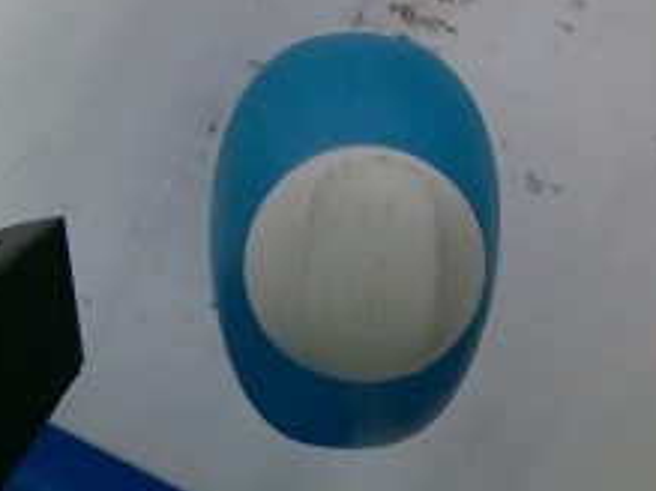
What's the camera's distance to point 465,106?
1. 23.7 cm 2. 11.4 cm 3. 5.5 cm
2.
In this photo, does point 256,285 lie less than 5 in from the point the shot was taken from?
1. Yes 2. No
1.
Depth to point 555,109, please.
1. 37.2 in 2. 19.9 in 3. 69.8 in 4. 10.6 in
4.
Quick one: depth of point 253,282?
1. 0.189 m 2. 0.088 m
2.
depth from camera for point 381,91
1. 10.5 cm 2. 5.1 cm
1.
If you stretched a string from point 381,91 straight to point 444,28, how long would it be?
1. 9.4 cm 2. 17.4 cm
2.
